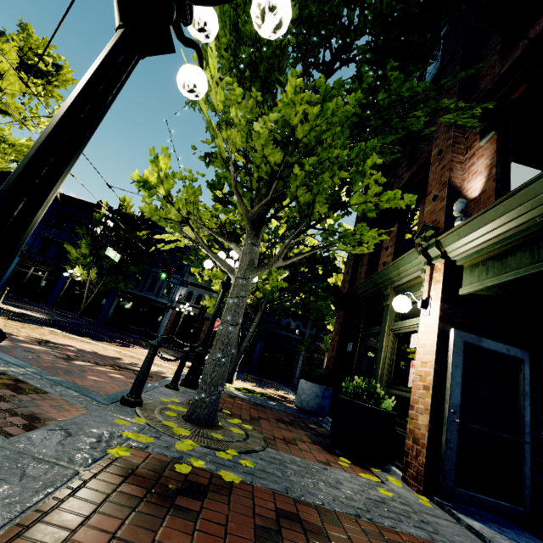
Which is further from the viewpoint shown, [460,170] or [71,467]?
[460,170]

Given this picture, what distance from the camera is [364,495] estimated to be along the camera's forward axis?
2998 mm

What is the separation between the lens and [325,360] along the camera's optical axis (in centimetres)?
2238

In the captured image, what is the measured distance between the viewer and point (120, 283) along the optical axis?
22703 millimetres

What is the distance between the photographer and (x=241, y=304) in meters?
4.20

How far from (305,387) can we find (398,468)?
3875mm

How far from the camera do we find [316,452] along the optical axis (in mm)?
4219

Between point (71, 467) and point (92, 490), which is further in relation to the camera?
point (71, 467)

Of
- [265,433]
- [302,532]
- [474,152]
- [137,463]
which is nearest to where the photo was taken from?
[302,532]

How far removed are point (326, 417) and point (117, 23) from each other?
29.6 ft

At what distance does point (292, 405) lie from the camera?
9.12 m

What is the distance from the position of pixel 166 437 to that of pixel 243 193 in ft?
11.0

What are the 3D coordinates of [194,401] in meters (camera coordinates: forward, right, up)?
(3.77, -1.07, -1.81)

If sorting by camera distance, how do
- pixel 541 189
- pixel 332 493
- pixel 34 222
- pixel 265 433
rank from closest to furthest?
pixel 34 222 < pixel 332 493 < pixel 541 189 < pixel 265 433

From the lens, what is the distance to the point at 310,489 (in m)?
2.74

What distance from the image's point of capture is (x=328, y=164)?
350cm

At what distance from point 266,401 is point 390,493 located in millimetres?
4980

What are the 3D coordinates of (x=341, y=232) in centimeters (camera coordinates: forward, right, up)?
(374, 97, 53)

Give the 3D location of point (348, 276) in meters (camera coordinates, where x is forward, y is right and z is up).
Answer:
(9.80, 2.77, -0.17)

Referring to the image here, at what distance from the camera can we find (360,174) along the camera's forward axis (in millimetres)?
3398

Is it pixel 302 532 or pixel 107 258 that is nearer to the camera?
pixel 302 532

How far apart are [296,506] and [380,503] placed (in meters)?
1.20

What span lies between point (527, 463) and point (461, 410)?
86 centimetres
